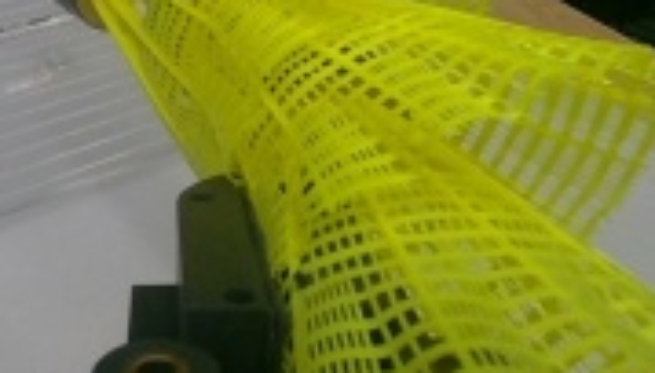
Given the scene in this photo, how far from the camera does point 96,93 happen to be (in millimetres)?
329

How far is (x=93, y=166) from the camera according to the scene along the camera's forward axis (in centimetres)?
29.7

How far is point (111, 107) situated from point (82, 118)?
1.4 centimetres

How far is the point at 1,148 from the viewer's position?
293mm

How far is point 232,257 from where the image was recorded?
0.276 feet

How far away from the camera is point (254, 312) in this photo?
0.08 metres

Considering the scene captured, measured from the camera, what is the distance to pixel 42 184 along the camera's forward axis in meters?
0.28

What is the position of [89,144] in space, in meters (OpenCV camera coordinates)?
(-0.094, -0.017, 0.306)

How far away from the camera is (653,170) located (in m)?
0.36

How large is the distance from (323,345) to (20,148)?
0.25 m

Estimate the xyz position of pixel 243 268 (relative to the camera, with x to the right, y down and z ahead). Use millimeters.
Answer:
(-9, 9, 82)

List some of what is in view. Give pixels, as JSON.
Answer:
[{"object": "yellow shuttlecock", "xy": [367, 118]}]

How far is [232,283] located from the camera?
8.0 cm

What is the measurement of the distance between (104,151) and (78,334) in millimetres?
88
